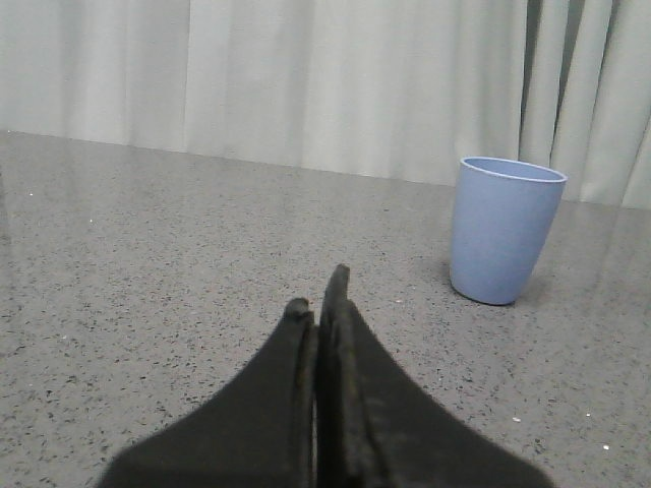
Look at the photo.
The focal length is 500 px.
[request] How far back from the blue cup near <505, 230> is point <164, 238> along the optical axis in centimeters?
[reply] Approximately 8.4 centimetres
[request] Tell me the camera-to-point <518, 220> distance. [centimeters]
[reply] Approximately 36.0 centimetres
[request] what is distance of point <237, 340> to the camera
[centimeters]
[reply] Approximately 30.6 centimetres
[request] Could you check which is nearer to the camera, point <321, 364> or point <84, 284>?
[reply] Point <321, 364>
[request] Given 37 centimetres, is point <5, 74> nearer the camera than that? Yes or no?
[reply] No
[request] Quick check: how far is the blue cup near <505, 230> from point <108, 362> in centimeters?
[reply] Approximately 27.4 centimetres
